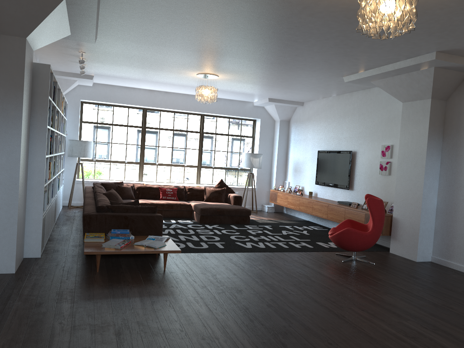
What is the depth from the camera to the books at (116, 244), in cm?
486.1
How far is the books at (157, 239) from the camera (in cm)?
536.4
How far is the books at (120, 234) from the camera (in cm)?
526.3
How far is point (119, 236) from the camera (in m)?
5.244
